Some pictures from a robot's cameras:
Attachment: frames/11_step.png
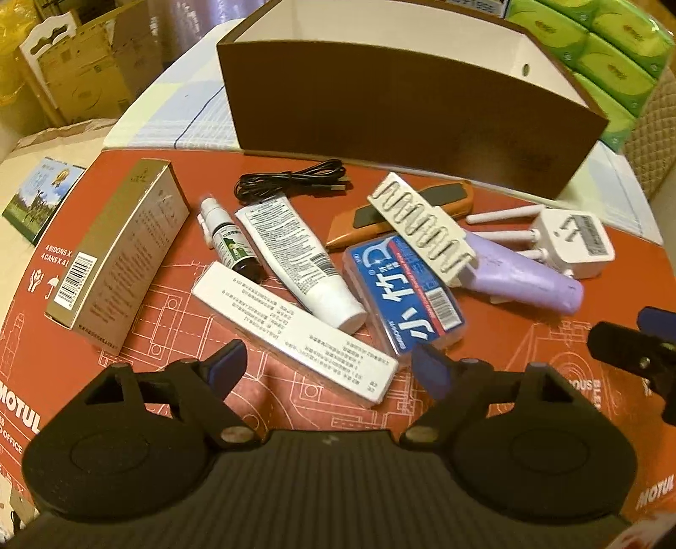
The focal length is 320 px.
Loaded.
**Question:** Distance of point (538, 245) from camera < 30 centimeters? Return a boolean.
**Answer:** True

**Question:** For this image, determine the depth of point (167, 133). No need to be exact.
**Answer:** The depth of point (167, 133) is 31 centimeters.

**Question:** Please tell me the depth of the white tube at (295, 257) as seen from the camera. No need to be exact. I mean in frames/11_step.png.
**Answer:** The camera is separated from the white tube at (295, 257) by 22 centimeters.

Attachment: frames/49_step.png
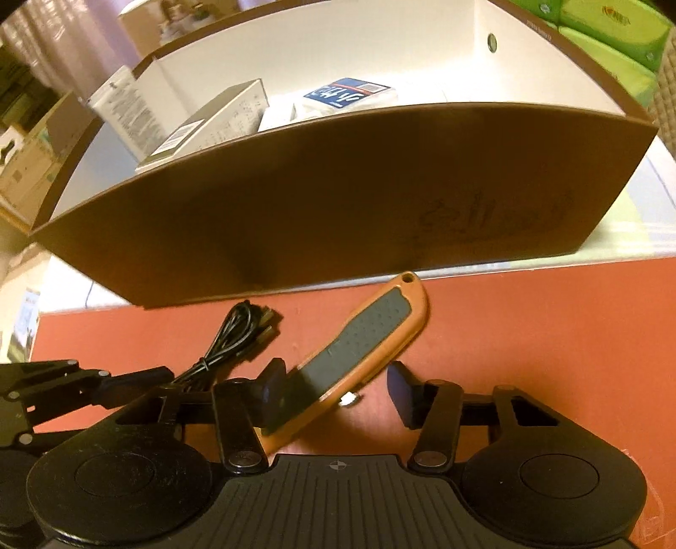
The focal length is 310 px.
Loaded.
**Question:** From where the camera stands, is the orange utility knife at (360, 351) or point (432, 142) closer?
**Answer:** Between point (432, 142) and the orange utility knife at (360, 351), the nearer to the camera turns out to be point (432, 142).

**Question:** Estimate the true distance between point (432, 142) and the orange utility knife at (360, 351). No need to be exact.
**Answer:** The distance of point (432, 142) from the orange utility knife at (360, 351) is about 11 centimeters.

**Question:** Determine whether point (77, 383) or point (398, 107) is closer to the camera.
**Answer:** When point (77, 383) and point (398, 107) are compared by distance to the camera, the closer is point (398, 107).

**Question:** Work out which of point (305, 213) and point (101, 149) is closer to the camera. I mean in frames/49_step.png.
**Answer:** Between point (305, 213) and point (101, 149), the one closer to the camera is point (305, 213).

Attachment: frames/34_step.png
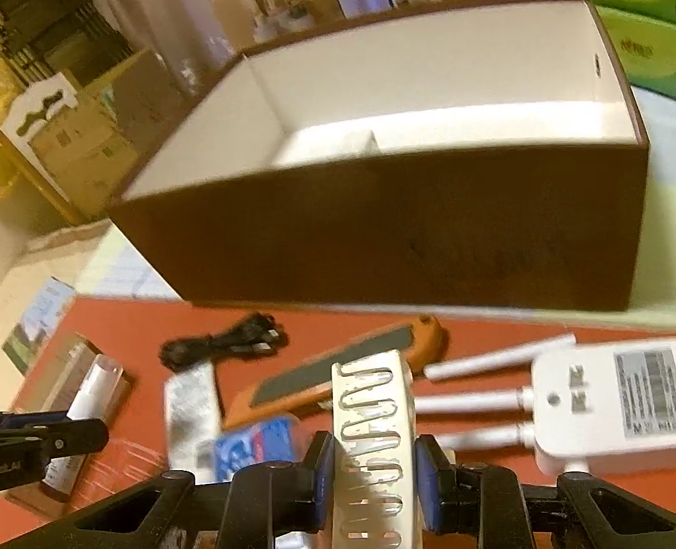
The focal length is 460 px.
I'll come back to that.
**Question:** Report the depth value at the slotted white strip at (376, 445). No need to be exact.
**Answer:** The photo places the slotted white strip at (376, 445) at a depth of 13 centimeters.

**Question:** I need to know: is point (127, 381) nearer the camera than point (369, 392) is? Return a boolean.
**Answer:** False

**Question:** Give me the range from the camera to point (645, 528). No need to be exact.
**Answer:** Along the camera's viewing axis, point (645, 528) is 6 centimeters out.

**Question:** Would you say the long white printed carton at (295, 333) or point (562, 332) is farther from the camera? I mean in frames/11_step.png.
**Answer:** Of the two, the long white printed carton at (295, 333) and point (562, 332), the farther is point (562, 332).

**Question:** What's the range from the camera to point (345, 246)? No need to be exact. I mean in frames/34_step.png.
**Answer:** Point (345, 246) lies at roughly 27 centimeters from the camera.

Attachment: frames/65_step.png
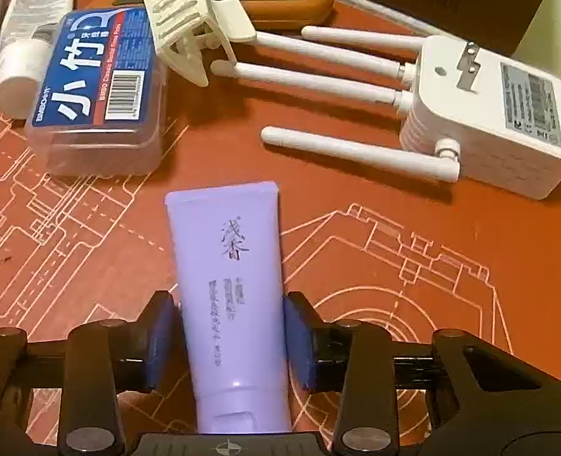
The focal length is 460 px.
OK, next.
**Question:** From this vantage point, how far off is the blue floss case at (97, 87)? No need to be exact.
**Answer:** The photo places the blue floss case at (97, 87) at a depth of 18 centimeters.

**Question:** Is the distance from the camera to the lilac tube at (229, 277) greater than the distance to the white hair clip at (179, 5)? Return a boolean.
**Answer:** False

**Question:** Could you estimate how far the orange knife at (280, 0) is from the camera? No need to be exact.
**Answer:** The z-distance from the camera to the orange knife at (280, 0) is 23 centimeters.

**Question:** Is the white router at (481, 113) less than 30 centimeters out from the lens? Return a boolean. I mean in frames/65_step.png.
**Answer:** True

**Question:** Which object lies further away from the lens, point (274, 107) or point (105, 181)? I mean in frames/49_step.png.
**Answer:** Between point (274, 107) and point (105, 181), the more distant from the lens is point (274, 107).

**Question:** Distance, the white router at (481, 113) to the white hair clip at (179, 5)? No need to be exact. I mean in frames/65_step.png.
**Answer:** The white router at (481, 113) and the white hair clip at (179, 5) are 14 centimeters apart.

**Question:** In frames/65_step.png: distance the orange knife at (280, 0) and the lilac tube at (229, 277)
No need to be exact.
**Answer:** The orange knife at (280, 0) and the lilac tube at (229, 277) are 16 centimeters apart.

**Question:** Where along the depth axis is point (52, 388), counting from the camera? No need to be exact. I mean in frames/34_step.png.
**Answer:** From the lens, point (52, 388) is about 30 centimeters away.

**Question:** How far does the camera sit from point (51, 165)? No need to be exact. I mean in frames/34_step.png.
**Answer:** Relative to the camera, point (51, 165) sits at a depth of 120 centimeters.

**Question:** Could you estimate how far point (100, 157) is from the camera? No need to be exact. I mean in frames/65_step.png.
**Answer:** In camera coordinates, point (100, 157) has a depth of 18 centimeters.

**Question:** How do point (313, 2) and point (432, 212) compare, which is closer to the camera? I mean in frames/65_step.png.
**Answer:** Point (313, 2) and point (432, 212) differ in depth, and the closer of them is point (432, 212).

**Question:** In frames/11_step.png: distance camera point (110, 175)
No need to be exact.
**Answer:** The range from the camera to point (110, 175) is 28 centimeters.

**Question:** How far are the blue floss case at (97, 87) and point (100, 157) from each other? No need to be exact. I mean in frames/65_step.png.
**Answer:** The direct distance between the blue floss case at (97, 87) and point (100, 157) works out to 3 centimeters.

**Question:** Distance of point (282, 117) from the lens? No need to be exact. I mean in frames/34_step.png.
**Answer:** By my estimate, point (282, 117) is 51 centimeters from the camera.

